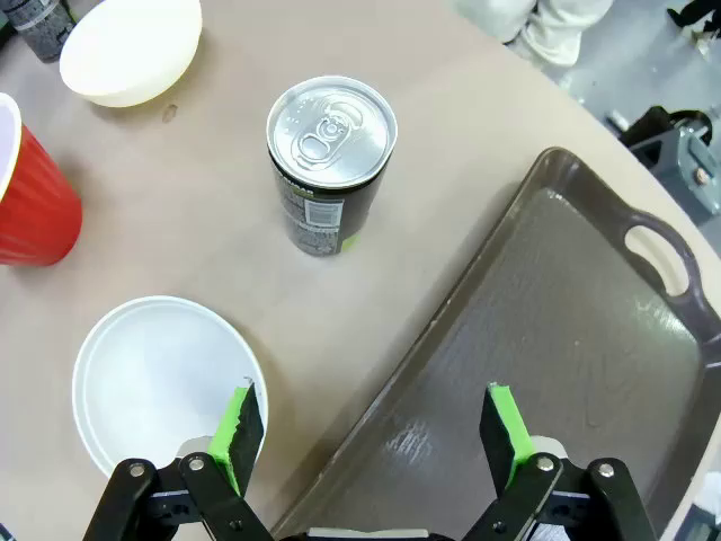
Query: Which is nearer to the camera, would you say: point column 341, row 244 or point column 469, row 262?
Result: point column 341, row 244
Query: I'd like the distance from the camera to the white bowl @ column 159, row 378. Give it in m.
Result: roughly 0.231 m
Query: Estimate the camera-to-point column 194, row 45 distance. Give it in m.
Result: roughly 0.237 m
